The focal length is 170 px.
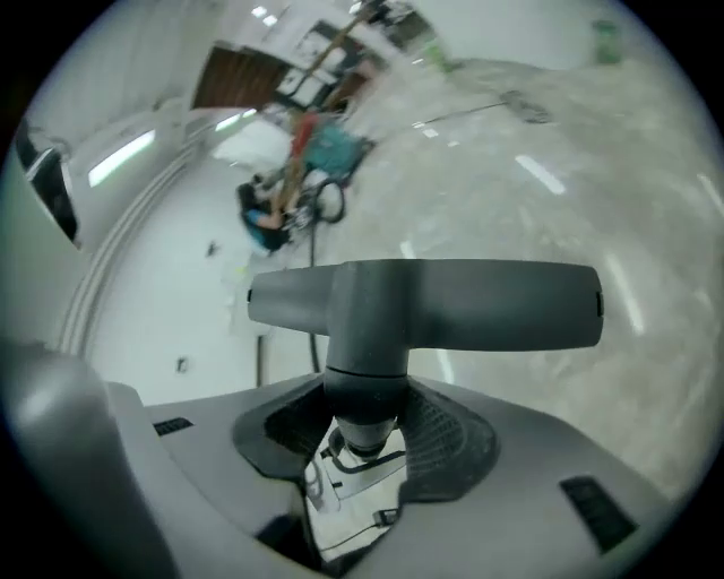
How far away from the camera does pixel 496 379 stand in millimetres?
287

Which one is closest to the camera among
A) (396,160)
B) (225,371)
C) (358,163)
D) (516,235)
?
(516,235)

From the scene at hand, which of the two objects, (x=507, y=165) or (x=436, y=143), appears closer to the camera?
(x=507, y=165)

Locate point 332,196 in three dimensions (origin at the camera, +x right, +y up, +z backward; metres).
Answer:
(-0.251, 0.661, -1.094)

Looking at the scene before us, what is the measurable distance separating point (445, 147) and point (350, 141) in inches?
24.68

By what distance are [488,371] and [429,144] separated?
0.80 metres

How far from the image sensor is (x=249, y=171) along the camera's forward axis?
9.909 ft

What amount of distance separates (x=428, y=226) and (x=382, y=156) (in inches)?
22.93

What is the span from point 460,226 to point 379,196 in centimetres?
43.2

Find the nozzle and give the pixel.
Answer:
[424,304]

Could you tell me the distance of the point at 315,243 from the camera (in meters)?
1.13

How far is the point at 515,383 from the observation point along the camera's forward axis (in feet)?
0.84

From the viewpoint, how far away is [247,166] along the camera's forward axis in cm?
301.8

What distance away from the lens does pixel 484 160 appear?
1.220 ft

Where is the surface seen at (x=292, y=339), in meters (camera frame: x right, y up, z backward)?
(-0.536, -0.350, -1.131)

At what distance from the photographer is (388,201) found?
0.65 metres

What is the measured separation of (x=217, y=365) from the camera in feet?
5.18

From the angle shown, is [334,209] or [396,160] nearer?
[396,160]
